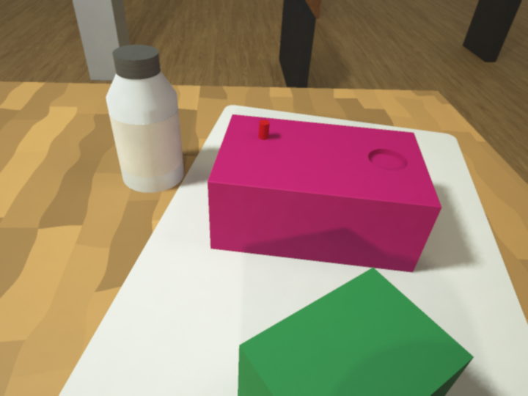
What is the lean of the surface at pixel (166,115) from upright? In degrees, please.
0
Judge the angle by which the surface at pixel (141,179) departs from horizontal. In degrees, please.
89
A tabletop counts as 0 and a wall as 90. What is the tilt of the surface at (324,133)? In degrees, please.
0
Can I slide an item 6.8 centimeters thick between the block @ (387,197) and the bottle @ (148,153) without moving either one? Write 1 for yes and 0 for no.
0
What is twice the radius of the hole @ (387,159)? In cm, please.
2.6
